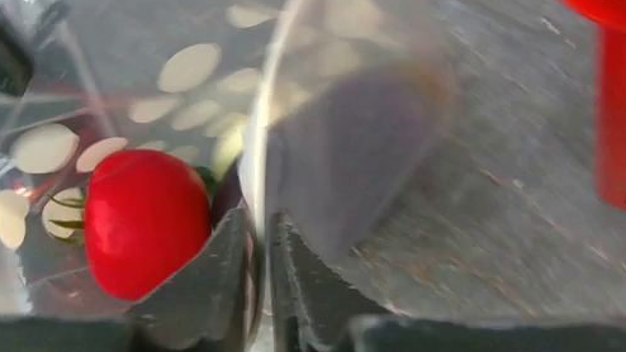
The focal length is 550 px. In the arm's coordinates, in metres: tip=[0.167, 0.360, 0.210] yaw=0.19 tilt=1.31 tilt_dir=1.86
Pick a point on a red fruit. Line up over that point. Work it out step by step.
Red fruit: pixel (146, 203)
Going straight down, the gripper lands at: (385, 310)
Error right in the picture ≈ -0.079 m
Error up in the picture ≈ 0.034 m
Picture right, in the arm's axes = (cos(yaw), sin(yaw)) = (cos(0.19), sin(0.19)) = (0.982, 0.189)
Picture up, in the arm's axes = (-sin(yaw), cos(yaw)) = (-0.189, 0.982)
Move = error right × picture right + error up × picture up = -0.079 × (0.982, 0.189) + 0.034 × (-0.189, 0.982) = (-0.084, 0.018) m
New position = tip + move = (0.167, 0.360) + (-0.084, 0.018) = (0.083, 0.378) m
Length of the move = √((-0.084)² + 0.018²) = 0.086 m
Lined up before the move (within 0.02 m)? 0.086 ≥ 0.02, so no
